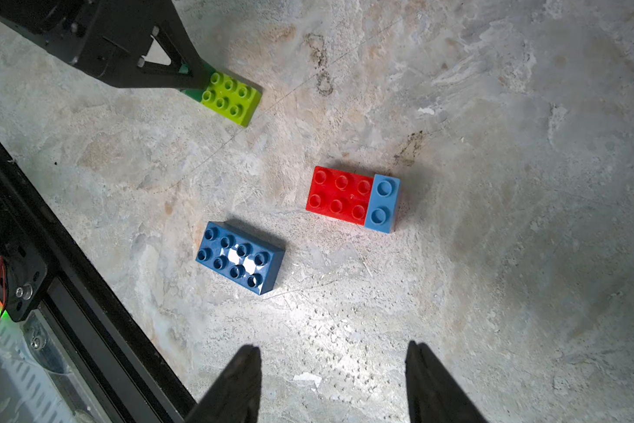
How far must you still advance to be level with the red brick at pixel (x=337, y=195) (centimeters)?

11.8

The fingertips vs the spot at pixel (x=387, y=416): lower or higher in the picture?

higher

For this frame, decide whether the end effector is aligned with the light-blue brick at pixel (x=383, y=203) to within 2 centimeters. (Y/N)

N

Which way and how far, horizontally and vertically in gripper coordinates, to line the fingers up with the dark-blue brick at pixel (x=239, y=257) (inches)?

left: 2.6 and down: 2.0

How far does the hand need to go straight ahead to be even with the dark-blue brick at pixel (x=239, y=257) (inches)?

4.4

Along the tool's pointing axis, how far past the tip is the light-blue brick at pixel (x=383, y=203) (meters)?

0.091

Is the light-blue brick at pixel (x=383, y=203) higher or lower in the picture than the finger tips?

higher

